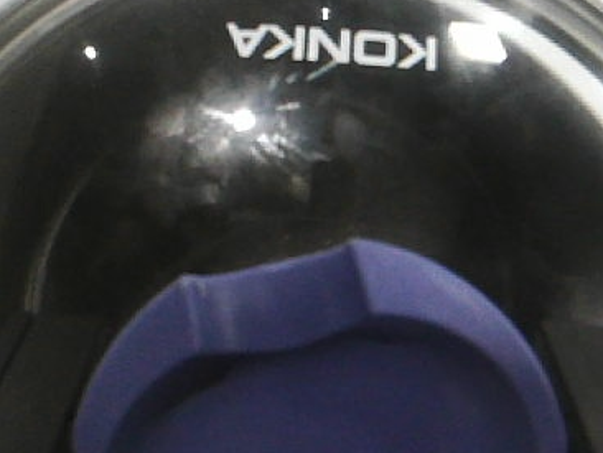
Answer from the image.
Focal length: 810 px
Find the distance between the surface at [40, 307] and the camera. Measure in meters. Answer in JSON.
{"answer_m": 0.146}

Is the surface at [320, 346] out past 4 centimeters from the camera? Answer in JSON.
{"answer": true}

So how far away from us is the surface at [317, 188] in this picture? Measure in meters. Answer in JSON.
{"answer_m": 0.136}

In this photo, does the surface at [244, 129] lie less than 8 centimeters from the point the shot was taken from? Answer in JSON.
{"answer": false}

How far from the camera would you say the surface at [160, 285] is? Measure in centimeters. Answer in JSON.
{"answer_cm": 13.9}

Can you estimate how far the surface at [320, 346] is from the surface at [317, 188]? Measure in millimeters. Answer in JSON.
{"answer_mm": 49}

